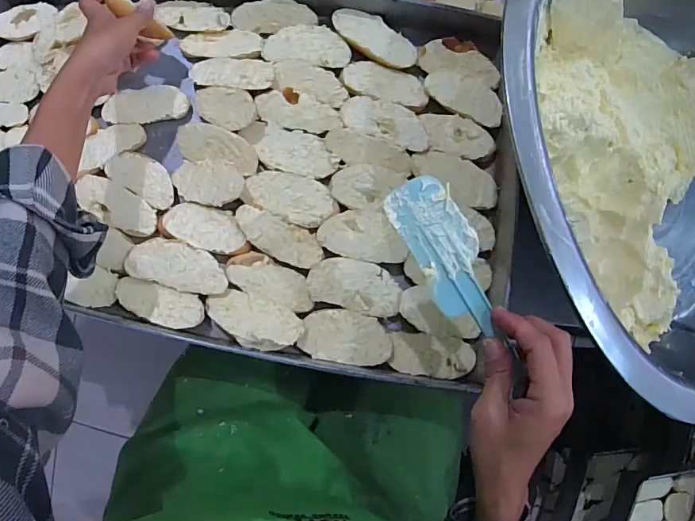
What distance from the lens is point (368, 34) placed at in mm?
465

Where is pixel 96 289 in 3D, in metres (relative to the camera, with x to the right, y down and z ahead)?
(-0.237, 0.031, 0.423)

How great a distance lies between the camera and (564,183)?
483mm

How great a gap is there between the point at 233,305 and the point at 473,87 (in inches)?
12.70

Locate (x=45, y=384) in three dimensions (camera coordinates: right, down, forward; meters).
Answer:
(-0.162, 0.073, 0.227)

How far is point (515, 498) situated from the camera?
0.948 ft

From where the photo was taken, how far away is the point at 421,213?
11.85 inches

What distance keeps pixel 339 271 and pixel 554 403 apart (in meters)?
0.224

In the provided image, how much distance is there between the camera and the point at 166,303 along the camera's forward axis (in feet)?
1.385

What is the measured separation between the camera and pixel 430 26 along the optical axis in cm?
46.5

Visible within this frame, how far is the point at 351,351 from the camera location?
17.05 inches

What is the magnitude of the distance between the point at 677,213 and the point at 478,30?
0.323 m

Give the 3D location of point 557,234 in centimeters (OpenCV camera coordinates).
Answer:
(14.9, -1.5, 32.1)

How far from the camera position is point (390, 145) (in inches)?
17.98

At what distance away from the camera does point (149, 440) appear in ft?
1.401

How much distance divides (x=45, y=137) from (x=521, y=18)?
0.387m
